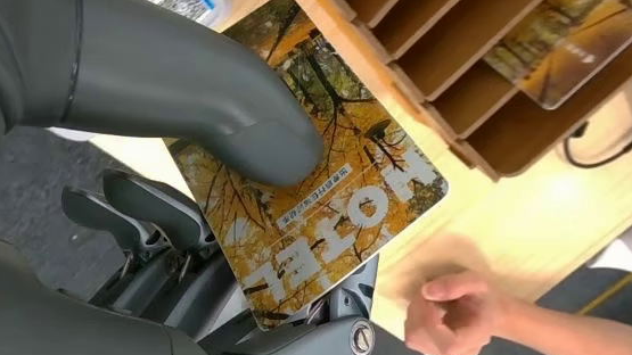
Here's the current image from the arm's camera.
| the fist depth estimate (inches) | 18.0 |
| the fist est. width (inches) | 3.0 |
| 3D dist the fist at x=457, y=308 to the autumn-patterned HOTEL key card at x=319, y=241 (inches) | 14.3 |
